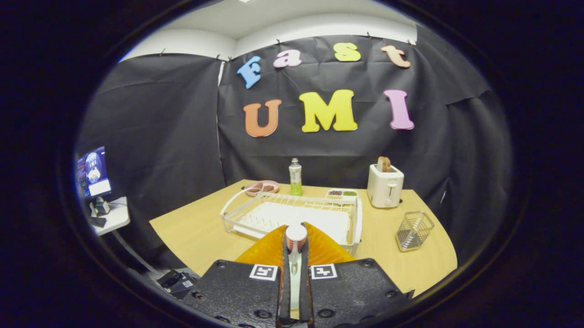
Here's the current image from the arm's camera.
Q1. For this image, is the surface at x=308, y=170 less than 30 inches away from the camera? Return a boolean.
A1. False

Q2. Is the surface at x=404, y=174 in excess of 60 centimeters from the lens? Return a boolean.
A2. True

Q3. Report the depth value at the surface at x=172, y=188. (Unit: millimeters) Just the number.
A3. 691

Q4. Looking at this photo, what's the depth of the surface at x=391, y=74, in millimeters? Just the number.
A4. 623

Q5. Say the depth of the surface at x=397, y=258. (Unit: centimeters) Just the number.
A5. 23.0

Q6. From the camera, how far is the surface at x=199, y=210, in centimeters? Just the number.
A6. 53.1

